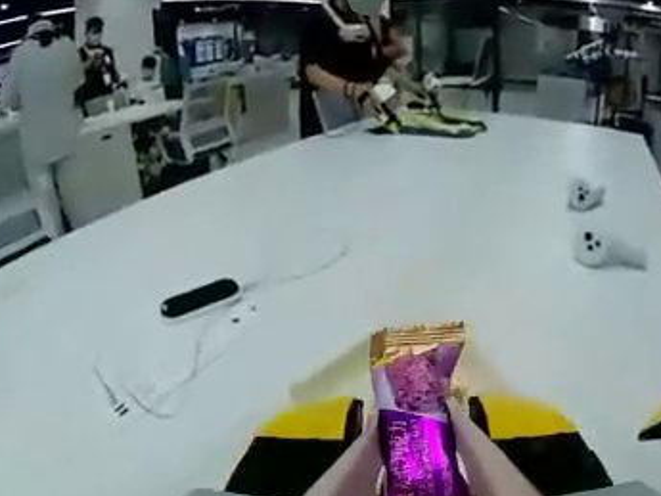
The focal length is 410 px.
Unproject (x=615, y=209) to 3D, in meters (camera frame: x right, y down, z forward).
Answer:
(0.605, -0.072, 0.708)

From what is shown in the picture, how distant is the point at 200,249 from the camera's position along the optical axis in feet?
2.306

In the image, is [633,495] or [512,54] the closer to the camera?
[633,495]

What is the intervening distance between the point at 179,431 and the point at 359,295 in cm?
29.9

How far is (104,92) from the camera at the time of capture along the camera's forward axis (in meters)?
3.273

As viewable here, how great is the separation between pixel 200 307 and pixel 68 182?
7.695ft

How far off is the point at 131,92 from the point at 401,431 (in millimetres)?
4427

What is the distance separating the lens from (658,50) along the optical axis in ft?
11.853

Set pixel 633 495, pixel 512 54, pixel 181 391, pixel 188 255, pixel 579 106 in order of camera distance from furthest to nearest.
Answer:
1. pixel 512 54
2. pixel 579 106
3. pixel 188 255
4. pixel 181 391
5. pixel 633 495

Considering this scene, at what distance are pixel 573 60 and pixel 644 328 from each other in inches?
204.09

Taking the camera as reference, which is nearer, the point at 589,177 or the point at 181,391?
the point at 181,391

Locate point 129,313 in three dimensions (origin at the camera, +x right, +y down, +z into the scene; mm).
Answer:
(-298, 99, 540)

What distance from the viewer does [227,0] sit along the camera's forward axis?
183.57 inches

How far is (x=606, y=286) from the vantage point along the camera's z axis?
0.491m

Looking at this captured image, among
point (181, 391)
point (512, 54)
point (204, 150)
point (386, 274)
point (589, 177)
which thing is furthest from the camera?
point (512, 54)

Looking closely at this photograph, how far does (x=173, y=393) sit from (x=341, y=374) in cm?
19.0

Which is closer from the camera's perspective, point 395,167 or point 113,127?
point 395,167

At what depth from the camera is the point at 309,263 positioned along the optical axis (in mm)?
638

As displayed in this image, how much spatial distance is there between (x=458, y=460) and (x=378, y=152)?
1148 millimetres

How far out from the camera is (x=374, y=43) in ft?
4.904

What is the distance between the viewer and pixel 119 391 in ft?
1.331

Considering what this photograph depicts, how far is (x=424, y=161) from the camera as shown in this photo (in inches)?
42.43

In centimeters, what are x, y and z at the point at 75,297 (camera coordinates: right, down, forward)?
(-43.0, 9.1, 57.8)
